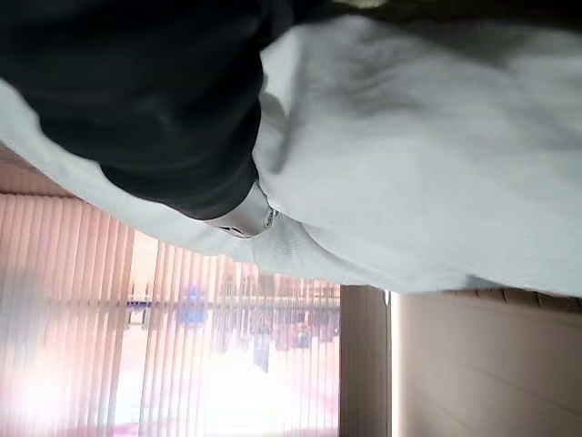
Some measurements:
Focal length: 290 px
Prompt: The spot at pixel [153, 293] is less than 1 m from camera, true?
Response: No

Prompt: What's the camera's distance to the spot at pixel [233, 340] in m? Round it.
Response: 1.8 m

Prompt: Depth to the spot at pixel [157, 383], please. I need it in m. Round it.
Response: 1.7 m

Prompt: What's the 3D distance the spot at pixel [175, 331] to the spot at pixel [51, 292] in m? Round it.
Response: 0.7 m

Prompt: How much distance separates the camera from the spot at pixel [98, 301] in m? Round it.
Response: 1.7 m

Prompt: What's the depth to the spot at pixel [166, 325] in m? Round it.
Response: 1.7 m

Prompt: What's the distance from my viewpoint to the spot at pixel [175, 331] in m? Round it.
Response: 1.7 m

